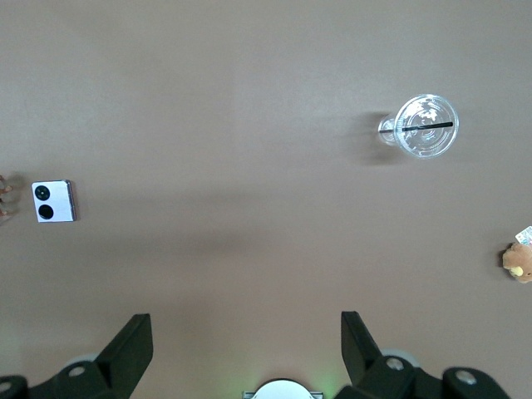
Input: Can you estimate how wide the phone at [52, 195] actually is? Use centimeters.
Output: 8.2 centimeters, roughly.
